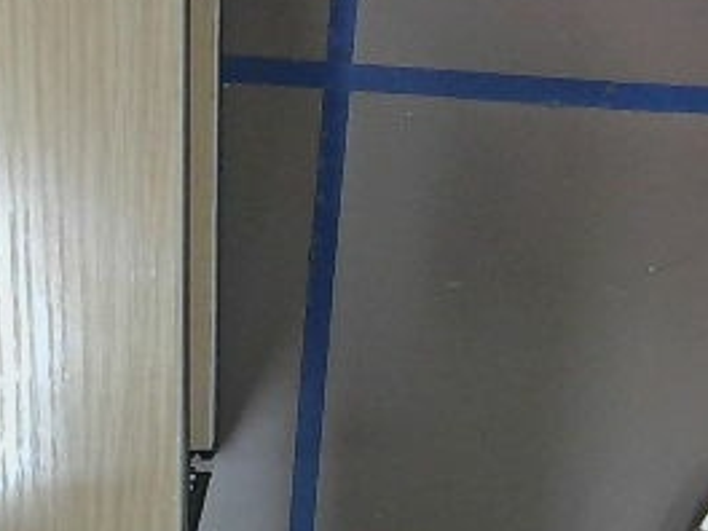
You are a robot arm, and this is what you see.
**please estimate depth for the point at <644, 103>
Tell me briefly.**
It's roughly 48.7 centimeters from the lens.

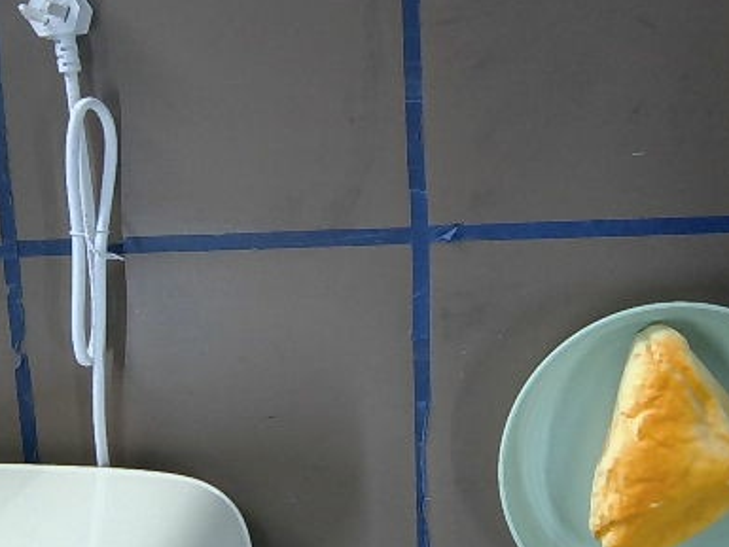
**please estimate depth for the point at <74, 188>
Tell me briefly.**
It's roughly 50.5 centimeters from the lens.

